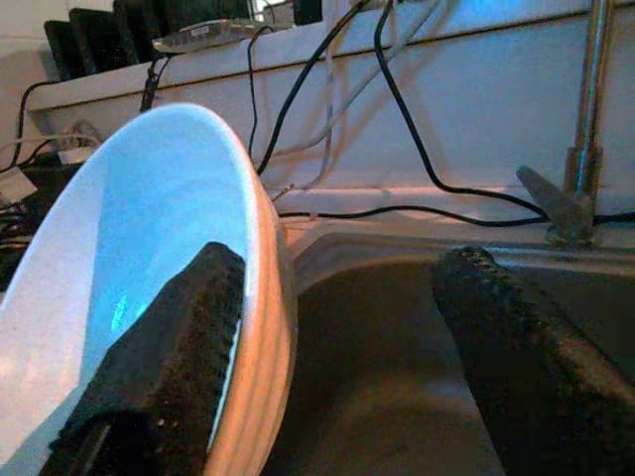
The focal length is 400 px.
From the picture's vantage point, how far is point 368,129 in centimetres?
48.6

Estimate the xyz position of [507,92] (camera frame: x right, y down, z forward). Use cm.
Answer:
(19.3, -14.3, 39.9)

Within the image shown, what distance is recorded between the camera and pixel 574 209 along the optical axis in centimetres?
33.6

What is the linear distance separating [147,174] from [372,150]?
359mm

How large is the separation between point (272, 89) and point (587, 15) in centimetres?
34.1

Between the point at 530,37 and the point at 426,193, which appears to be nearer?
the point at 530,37

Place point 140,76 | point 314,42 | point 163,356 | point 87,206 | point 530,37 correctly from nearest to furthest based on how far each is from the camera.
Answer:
point 163,356, point 87,206, point 530,37, point 314,42, point 140,76

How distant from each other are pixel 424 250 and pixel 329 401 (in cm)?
18.9

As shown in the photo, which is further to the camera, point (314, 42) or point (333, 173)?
point (333, 173)

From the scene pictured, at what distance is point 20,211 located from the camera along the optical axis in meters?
0.636

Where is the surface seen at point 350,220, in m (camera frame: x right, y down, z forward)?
(0.042, -0.016, 0.516)

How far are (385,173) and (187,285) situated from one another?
44.6 cm

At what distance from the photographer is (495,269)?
81 mm

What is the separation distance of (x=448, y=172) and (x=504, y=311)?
0.417m

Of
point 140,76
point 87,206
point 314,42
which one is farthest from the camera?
point 140,76

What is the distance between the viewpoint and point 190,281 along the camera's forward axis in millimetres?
78

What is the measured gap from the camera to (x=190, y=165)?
0.163m

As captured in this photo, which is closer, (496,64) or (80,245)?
(80,245)

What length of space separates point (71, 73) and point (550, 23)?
795mm

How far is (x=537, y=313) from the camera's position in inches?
2.57

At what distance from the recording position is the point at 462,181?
0.457 metres

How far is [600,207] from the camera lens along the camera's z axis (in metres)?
0.396

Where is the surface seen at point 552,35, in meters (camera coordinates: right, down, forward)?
(0.217, -0.184, 0.362)
